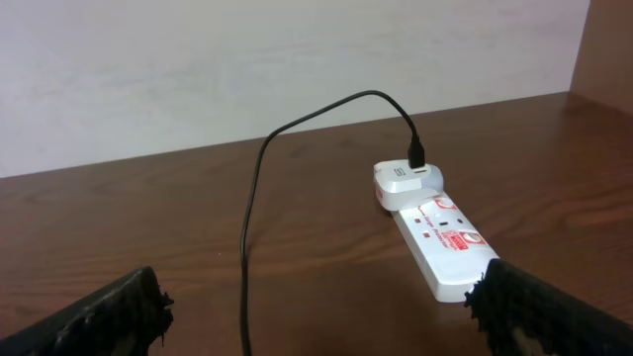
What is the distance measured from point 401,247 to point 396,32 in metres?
0.397

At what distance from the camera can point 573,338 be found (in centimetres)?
6.3

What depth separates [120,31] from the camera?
1.679ft

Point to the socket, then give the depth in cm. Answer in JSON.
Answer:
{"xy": [445, 237], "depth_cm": 29.7}

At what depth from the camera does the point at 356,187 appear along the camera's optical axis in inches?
17.08

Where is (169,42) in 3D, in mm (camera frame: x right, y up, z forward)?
(-238, 222, 527)

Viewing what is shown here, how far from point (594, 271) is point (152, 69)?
0.643 meters

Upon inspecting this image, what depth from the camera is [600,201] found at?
1.155 feet

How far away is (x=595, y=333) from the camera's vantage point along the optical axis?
58 mm

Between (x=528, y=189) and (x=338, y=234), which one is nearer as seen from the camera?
(x=338, y=234)

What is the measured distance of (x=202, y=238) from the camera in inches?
15.09

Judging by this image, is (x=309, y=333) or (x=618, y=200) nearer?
(x=309, y=333)

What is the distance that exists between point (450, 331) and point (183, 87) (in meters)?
0.540

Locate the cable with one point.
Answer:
[249, 209]

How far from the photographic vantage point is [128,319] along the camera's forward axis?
0.077 metres

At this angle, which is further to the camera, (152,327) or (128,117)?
(128,117)

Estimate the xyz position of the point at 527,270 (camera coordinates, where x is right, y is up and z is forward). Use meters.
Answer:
(0.193, -0.085, 0.286)

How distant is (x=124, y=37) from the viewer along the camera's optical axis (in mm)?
517

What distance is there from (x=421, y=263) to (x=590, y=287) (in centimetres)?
13.5
